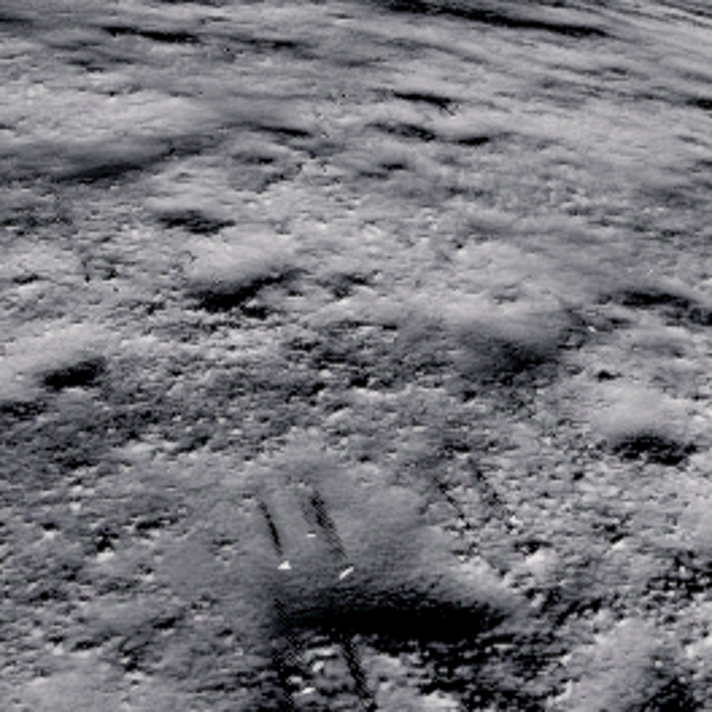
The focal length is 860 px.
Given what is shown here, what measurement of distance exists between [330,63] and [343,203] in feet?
11.6

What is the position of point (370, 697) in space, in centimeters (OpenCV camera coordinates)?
(8, 163, 412)

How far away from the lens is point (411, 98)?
10.1 meters

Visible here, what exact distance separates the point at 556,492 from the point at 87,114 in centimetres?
617

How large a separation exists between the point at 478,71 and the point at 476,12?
3.11 metres

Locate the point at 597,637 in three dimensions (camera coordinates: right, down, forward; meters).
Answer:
(1.31, 1.52, 4.59)

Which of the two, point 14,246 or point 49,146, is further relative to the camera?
point 49,146

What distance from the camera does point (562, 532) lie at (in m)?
5.13

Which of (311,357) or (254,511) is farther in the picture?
(311,357)

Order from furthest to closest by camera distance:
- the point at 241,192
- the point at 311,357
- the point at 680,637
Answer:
the point at 241,192 > the point at 311,357 > the point at 680,637

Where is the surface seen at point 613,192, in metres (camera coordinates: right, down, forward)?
(2.77, -1.74, 9.12)

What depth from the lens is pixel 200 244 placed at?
7142 mm

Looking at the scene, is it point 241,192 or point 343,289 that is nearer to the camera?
point 343,289

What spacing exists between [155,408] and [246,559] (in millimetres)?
1426

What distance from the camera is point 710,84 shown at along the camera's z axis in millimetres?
13397

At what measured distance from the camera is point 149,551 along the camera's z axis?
186 inches

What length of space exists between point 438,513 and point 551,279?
3.03 metres

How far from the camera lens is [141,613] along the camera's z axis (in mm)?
4401

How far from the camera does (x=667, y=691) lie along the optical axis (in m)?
4.41

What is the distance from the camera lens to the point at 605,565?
4.99 meters

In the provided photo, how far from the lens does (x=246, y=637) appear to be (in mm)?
4321

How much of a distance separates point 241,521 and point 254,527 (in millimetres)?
86

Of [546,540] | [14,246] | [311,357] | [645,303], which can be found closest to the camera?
[546,540]
